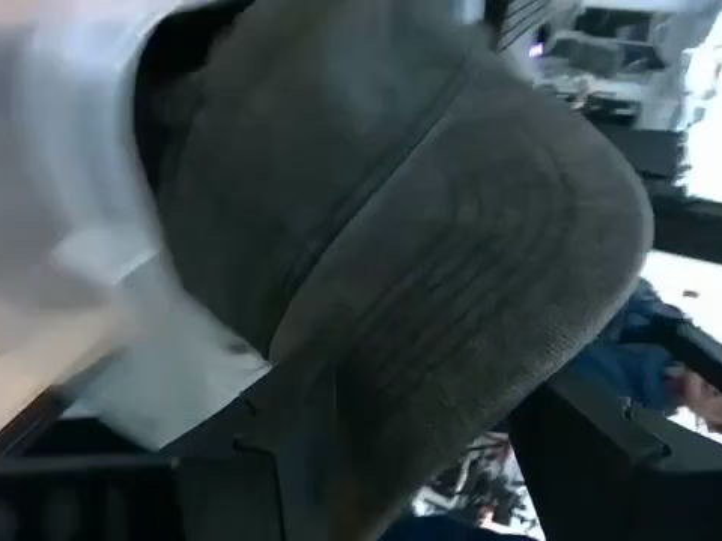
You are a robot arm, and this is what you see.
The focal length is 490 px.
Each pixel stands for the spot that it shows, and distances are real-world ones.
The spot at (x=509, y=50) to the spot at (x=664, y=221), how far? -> 18.3 inches
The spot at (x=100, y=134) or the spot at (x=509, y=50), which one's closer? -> the spot at (x=100, y=134)
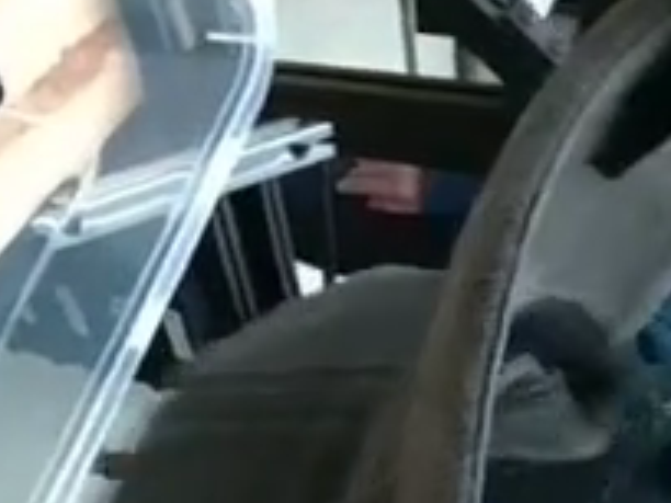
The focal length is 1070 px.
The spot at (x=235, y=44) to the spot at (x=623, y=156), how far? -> 10.6 inches
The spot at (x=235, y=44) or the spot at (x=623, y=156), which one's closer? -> the spot at (x=623, y=156)
